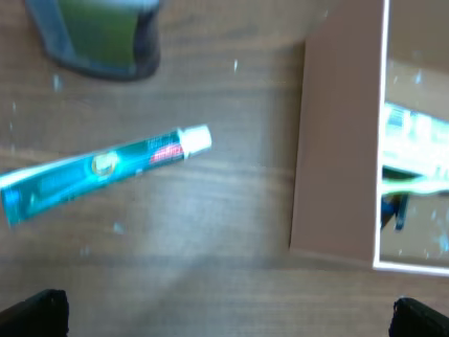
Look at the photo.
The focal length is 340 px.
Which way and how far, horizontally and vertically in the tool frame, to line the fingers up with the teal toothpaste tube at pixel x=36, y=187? left: 0.126 m and down: 0.026 m
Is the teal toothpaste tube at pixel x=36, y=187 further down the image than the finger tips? no
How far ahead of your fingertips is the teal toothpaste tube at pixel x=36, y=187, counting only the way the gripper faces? 0.131 m
